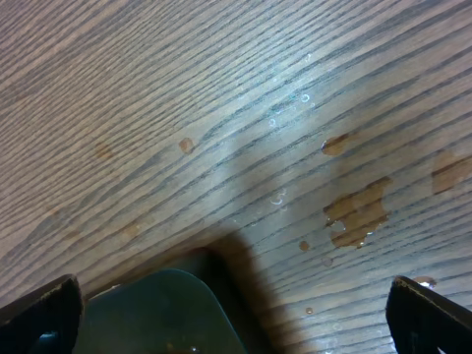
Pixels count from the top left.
For this frame, decide whether the end effector is aligned with the black tray located at (168, 315) to within 0.05 m. No.
How far must the end effector move forward until its tips are level with the black tray located at (168, 315), in m? Digits only. 0.059
